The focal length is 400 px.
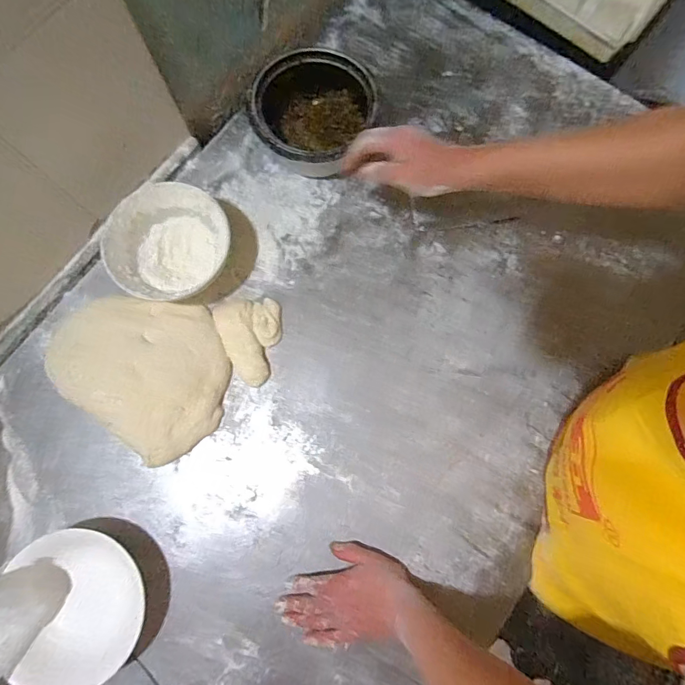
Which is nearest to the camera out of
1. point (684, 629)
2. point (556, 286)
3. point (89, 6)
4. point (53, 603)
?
point (684, 629)

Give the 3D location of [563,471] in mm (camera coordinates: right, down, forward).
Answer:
(239, 140, 432)

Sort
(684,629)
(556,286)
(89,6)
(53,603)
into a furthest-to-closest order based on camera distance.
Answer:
(556,286) > (53,603) > (89,6) > (684,629)

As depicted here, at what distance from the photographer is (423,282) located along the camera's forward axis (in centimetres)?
61.5

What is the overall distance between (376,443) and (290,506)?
0.147 metres

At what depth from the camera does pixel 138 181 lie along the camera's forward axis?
1.980 ft

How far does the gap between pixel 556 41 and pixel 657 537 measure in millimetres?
795

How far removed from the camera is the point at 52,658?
18.62 inches

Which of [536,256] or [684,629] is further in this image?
[536,256]

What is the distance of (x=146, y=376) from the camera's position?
53.0 centimetres

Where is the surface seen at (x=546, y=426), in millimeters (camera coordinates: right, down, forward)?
(293, 120, 574)

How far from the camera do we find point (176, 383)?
53.8 cm

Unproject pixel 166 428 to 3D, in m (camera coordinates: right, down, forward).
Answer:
(-0.233, 0.114, 0.531)

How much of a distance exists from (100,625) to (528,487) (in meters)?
0.582

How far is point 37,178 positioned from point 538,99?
779 millimetres

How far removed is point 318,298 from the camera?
609 mm

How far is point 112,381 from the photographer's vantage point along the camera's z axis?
1.742ft

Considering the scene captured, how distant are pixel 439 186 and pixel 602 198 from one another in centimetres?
16.8

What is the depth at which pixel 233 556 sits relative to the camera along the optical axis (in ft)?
1.745

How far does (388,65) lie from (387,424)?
0.612 m

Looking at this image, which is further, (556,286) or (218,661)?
(556,286)

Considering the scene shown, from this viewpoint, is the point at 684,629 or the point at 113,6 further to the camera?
the point at 113,6

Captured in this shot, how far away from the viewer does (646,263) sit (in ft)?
2.038
